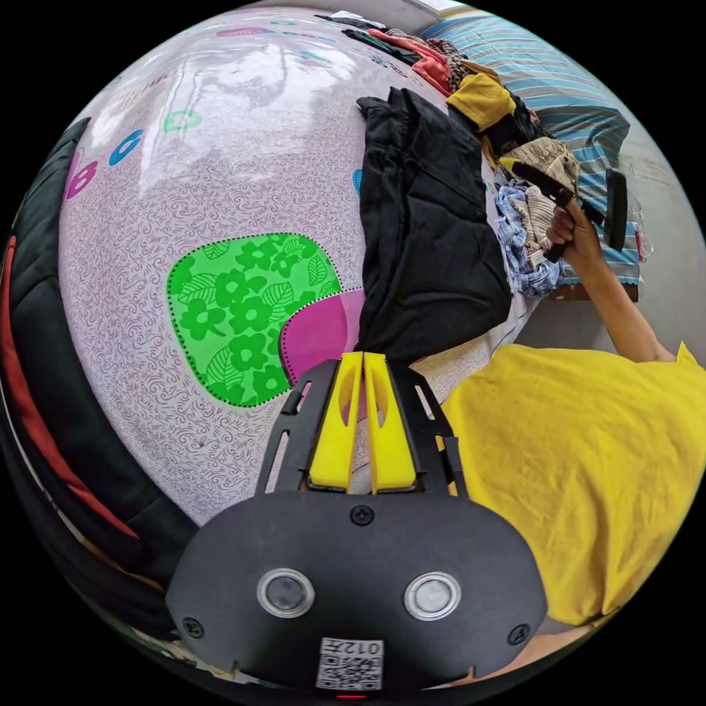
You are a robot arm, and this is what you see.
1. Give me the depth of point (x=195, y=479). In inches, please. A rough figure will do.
4 inches
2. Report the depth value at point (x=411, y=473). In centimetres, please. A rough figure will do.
6 centimetres
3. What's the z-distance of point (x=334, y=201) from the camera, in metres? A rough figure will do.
0.14 metres
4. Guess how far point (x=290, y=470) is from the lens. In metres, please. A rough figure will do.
0.06 metres
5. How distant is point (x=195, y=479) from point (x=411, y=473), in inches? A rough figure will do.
5 inches
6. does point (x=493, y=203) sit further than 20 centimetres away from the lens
Yes
